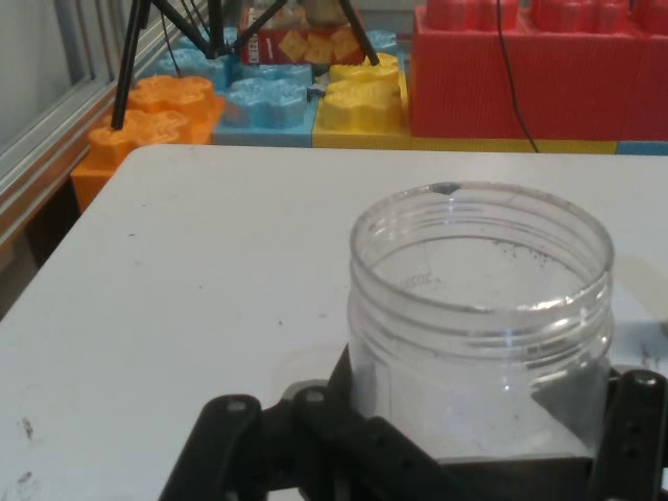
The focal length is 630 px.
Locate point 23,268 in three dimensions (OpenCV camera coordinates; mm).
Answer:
(-416, 26, 843)

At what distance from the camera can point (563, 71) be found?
0.852 metres

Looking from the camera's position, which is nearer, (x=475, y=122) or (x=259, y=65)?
(x=475, y=122)

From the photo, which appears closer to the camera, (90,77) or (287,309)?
(287,309)

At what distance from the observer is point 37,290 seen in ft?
1.506

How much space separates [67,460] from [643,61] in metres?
0.825

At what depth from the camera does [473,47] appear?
838 millimetres

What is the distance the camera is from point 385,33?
47.07 inches

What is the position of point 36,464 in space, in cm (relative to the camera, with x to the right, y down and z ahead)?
(-16.0, 11.4, 33.7)

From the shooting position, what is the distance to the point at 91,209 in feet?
1.820

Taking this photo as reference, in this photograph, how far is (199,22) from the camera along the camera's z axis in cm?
120.0

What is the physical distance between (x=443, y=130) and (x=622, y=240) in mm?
419

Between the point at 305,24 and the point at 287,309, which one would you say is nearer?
the point at 287,309

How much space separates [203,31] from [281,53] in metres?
0.187

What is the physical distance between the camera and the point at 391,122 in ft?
3.016

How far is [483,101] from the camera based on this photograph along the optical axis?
2.876 ft

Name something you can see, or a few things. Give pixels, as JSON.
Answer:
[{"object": "jar", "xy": [480, 314]}]

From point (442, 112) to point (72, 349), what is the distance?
2.054ft
